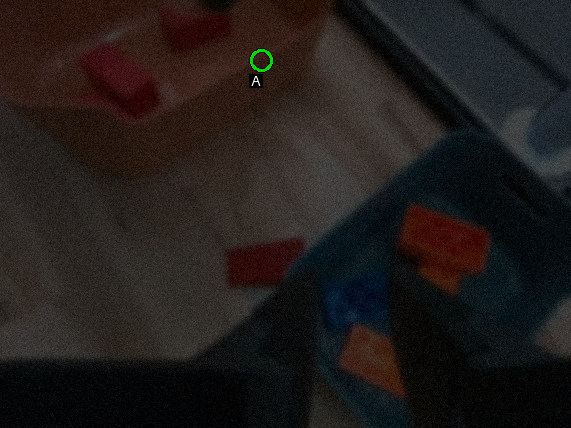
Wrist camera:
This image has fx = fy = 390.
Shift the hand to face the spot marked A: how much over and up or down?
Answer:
49 mm to the left; 65 mm up
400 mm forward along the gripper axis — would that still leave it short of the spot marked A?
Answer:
no
